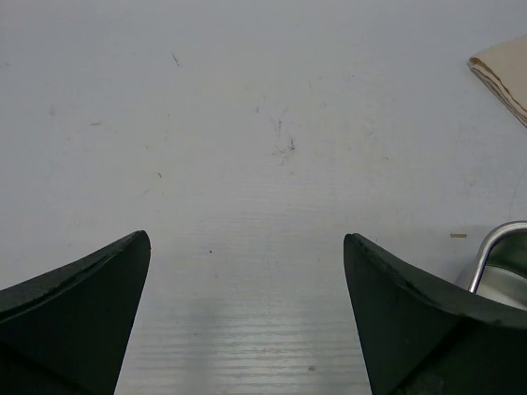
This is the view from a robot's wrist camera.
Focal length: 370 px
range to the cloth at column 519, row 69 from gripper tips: 285 millimetres
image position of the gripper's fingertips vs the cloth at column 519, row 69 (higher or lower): lower
